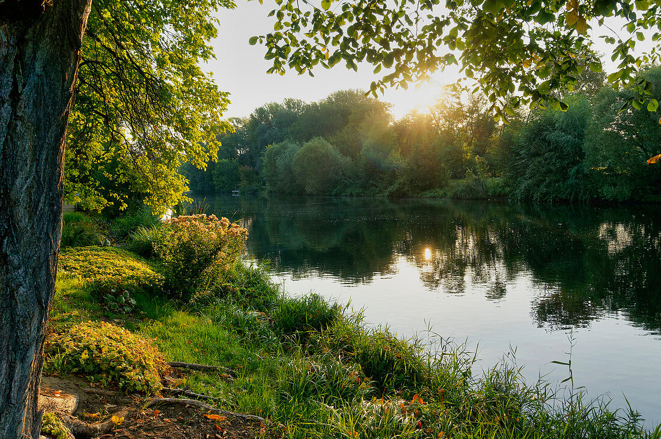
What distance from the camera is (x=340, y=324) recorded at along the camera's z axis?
6.56 meters

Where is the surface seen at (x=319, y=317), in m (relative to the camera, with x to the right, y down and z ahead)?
(-0.19, 1.66, 7.05)

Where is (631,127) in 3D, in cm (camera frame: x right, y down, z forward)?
(1905, -586, 2628)

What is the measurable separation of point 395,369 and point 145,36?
23.5 feet

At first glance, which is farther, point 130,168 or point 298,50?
point 130,168

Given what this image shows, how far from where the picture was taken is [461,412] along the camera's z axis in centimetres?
411

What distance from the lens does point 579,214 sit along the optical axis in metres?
24.8

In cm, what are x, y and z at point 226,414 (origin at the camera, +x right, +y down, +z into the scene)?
(-86, 162, 344)

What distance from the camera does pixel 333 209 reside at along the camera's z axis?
3544cm

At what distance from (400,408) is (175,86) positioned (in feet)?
22.3

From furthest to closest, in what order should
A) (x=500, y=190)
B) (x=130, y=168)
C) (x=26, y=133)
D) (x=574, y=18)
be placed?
(x=500, y=190) > (x=130, y=168) > (x=574, y=18) > (x=26, y=133)

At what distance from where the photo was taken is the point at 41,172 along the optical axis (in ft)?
6.81

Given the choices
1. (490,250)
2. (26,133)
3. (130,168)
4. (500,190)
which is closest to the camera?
(26,133)

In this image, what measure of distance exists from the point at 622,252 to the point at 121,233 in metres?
16.2

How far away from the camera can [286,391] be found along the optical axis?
4223 millimetres

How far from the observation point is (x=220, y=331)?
5.73 meters

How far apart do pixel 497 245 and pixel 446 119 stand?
34.0 metres

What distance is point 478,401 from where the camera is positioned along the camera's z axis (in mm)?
4449

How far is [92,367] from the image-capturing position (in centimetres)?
353

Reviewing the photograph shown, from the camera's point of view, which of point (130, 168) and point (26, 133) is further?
point (130, 168)

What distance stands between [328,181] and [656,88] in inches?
1543

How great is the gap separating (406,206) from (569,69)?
103 feet
